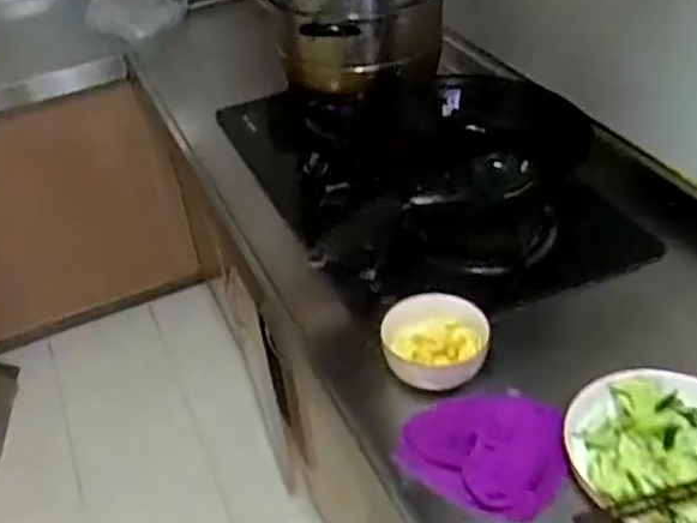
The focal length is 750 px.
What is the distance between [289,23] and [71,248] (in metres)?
1.144

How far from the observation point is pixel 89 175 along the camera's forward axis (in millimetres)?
2044

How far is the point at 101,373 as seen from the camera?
189.8 cm

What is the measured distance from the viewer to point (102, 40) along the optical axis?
1.708 metres

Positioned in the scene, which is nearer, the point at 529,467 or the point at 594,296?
the point at 529,467

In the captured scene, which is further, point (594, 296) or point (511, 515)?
point (594, 296)

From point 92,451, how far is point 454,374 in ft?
4.094

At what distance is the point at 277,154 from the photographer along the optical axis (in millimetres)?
1385

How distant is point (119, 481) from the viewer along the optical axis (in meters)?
1.717

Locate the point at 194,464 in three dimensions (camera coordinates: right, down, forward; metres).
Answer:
(-0.362, 0.480, 1.725)

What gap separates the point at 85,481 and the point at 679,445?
1.414 metres

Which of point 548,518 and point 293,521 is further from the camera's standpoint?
point 293,521

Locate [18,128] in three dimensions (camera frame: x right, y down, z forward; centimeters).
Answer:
(-83.0, -33.0, 187.2)

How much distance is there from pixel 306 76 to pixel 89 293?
3.842ft

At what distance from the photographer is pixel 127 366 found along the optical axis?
1.894 metres

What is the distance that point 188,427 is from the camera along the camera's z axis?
1.785 m

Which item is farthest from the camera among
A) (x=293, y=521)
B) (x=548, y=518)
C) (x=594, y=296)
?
(x=293, y=521)

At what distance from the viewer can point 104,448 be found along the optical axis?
1.784 metres

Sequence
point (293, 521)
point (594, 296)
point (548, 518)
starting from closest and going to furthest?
point (548, 518), point (594, 296), point (293, 521)

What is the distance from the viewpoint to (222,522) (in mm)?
1621

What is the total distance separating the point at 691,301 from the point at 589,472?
34.6 cm

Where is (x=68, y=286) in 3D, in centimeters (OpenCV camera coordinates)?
(-79.7, 7.3, 210.4)

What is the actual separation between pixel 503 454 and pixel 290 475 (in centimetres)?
97.7
